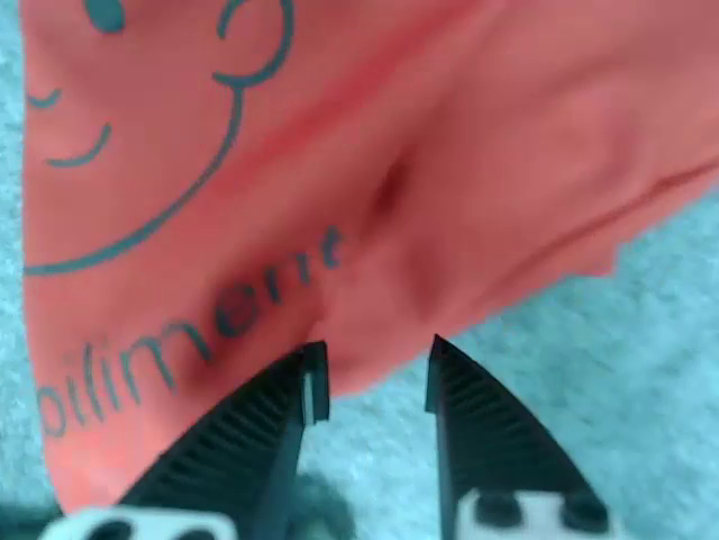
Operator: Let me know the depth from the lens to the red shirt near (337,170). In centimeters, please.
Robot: 13.3
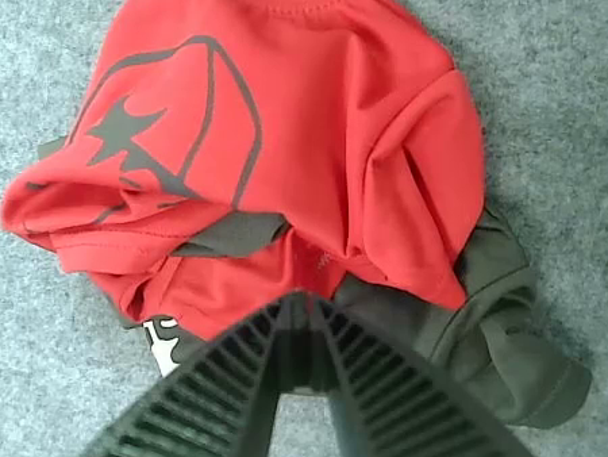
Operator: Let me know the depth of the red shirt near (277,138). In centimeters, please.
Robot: 22.0
